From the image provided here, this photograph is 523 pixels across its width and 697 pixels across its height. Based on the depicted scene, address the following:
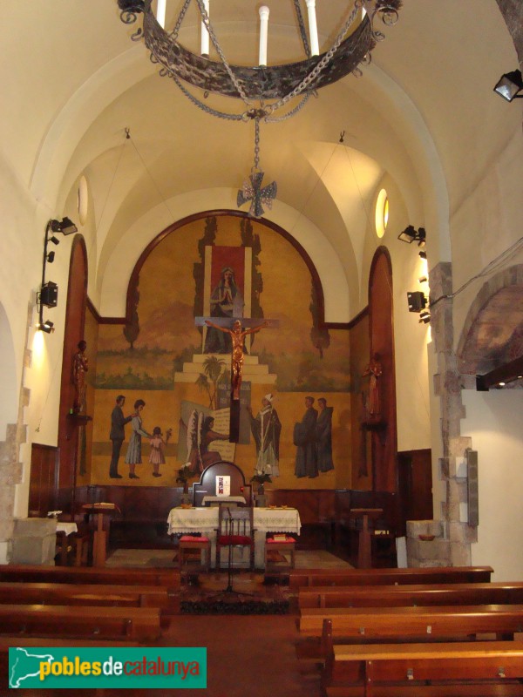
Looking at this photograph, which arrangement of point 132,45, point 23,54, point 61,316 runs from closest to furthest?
point 23,54, point 132,45, point 61,316

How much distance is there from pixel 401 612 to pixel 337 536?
28.2ft

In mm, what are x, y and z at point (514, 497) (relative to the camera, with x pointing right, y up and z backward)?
(3049, -1790, -7867)

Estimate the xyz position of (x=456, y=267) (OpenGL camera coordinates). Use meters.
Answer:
(2.46, 1.02, -8.25)

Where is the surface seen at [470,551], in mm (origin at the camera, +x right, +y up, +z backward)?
(2450, -2389, -7668)

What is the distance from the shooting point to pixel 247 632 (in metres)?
6.36

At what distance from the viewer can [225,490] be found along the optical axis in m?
11.1

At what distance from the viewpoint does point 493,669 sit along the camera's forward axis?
3346 millimetres

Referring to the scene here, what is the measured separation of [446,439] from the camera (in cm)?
801

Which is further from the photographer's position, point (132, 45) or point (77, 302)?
point (77, 302)

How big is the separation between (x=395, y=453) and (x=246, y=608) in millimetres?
4443

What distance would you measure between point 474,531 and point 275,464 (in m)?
6.41

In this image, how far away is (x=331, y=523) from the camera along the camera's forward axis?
13227mm

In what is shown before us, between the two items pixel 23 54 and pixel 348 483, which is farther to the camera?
pixel 348 483

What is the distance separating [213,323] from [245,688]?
779 centimetres

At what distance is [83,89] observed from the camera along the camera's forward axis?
8578 mm

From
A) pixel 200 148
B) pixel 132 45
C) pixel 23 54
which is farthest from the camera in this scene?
pixel 200 148

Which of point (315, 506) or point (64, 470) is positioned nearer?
point (64, 470)

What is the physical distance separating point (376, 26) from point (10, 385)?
6.27 m

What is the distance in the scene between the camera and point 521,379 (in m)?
7.66

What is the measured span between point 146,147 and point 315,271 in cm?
470

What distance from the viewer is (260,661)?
5.34 metres

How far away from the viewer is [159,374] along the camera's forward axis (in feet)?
45.5
